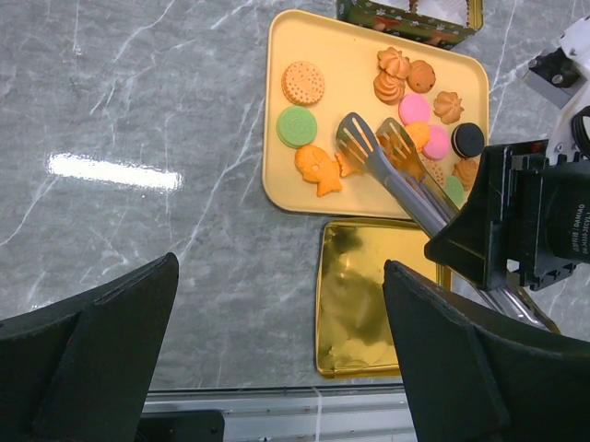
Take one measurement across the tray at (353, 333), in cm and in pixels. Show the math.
Physical size: about 17.9 cm
Edge pixels: (383, 220), (383, 375)
Size in pixels = 375 - 220 = 155 px
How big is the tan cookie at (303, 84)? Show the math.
Physical size: about 4.8 cm
Edge pixels: (287, 68), (319, 100)
Size in pixels = sqrt((319 - 287)^2 + (100 - 68)^2) = 45 px
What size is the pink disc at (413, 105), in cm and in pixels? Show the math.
Physical size: about 3.5 cm
Edge pixels: (413, 94), (415, 121)
Size in pixels = sqrt((415 - 413)^2 + (121 - 94)^2) = 27 px
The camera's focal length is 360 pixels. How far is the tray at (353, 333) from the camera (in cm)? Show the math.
Depth = focal length * physical size / size in pixels = 360 * 17.9 / 155 = 41.6 cm
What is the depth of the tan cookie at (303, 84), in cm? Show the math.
Depth = focal length * physical size / size in pixels = 360 * 4.8 / 45 = 38.4 cm
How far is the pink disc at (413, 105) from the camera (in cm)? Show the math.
Depth = focal length * physical size / size in pixels = 360 * 3.5 / 27 = 46.7 cm
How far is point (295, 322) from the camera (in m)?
0.389
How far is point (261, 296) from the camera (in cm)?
37.7
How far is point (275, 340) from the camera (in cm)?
38.0
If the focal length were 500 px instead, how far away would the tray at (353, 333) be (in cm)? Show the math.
Depth = focal length * physical size / size in pixels = 500 * 17.9 / 155 = 57.7 cm
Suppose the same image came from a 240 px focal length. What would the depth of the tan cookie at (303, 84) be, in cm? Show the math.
Depth = focal length * physical size / size in pixels = 240 * 4.8 / 45 = 25.6 cm
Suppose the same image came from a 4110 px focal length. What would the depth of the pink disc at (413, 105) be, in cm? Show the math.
Depth = focal length * physical size / size in pixels = 4110 * 3.5 / 27 = 532.8 cm
